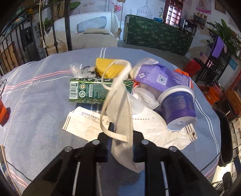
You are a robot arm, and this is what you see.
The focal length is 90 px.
Query: Pick the farther one: the white face mask at 120,114 or the purple bag at 158,75.
Result: purple bag
Query: what is distance of the white paper envelope at 84,123 to the camera
I need it in millimeters.
Result: 160
Query: For this image, determine the depth of the green carton at 90,92. I need it in millimeters.
Result: 163
Query: What's the range from the camera to pixel 191,58? I need it in millimeters.
Result: 1881
Query: Pixel 99,61 or the tipped purple cup at 178,105: which one is nearer the camera?
Result: tipped purple cup at 178,105
Query: What's the distance to pixel 54,106 from the camera position? I need it in millimeters.
Result: 179
Query: Of pixel 199,104 and pixel 45,128, which has the smaller depth?
Result: pixel 45,128
Query: I want to know how far pixel 174,59 is from the camera. I need it in millimeters.
Result: 1621
